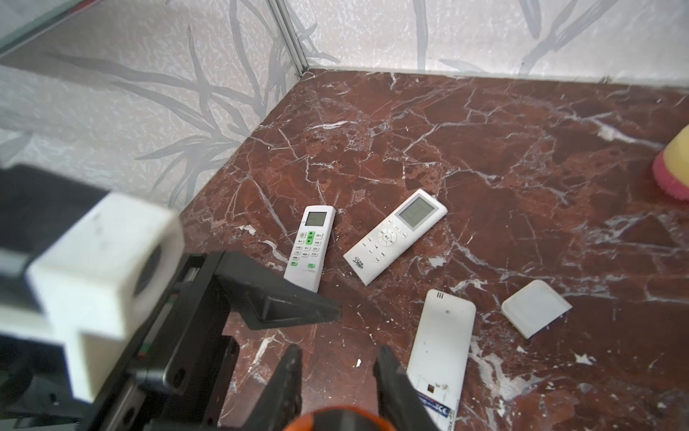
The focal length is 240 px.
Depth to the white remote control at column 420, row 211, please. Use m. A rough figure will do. 0.35 m.
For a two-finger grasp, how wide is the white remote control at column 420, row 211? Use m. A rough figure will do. 0.05 m.
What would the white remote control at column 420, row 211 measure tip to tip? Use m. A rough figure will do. 0.15 m.
